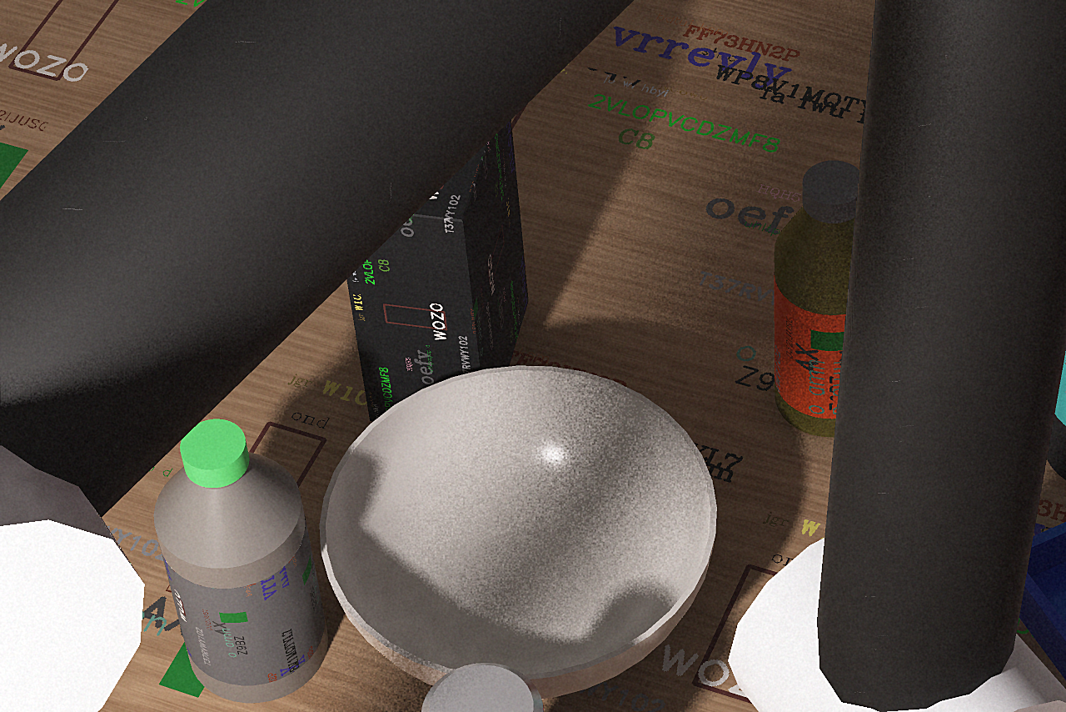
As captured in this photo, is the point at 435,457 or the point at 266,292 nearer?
the point at 266,292

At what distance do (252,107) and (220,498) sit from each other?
59.9 centimetres

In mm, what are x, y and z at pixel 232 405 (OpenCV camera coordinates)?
(-159, 26, 1572)

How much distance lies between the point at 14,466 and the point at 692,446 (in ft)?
2.340

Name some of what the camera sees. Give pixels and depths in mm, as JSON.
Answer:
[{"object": "bowl", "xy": [520, 527], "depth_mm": 1501}]

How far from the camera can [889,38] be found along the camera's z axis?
981mm

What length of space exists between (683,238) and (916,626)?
0.494m

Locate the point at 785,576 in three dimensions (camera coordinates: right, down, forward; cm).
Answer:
(10.8, 9.4, 126.4)

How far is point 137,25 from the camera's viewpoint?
177.4 cm

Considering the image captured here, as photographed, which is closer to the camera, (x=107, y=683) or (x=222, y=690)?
(x=107, y=683)

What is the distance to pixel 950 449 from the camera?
1094 millimetres

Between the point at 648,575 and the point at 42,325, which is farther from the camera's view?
the point at 648,575

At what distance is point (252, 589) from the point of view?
4.524ft

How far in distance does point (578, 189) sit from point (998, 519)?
1.885 feet

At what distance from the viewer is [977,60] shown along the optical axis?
957 millimetres

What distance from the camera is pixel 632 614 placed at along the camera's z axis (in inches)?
57.29

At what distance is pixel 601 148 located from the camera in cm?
168.1

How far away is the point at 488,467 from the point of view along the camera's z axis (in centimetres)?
150.9
